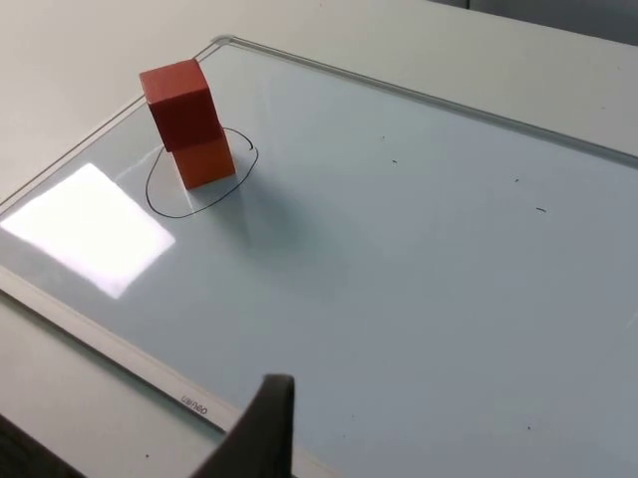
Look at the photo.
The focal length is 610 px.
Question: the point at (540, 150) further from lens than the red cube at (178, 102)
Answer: Yes

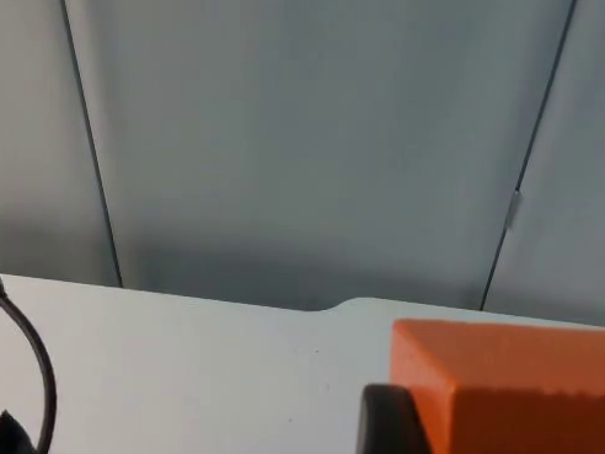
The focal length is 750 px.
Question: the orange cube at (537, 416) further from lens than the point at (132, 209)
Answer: No

